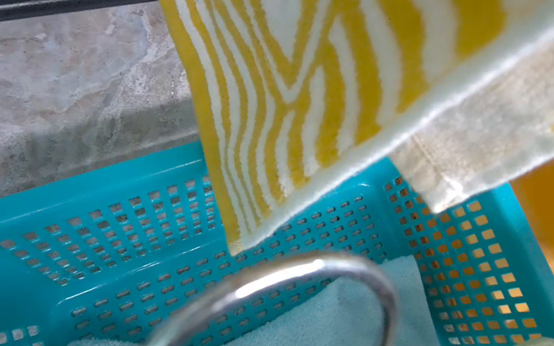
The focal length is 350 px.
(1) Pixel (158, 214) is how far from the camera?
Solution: 231 millimetres
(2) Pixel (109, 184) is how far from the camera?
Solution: 190 millimetres
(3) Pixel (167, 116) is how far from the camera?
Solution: 313 millimetres
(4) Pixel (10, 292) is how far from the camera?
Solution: 218 millimetres
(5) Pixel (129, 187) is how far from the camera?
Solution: 197 millimetres
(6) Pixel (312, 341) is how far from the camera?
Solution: 248 millimetres
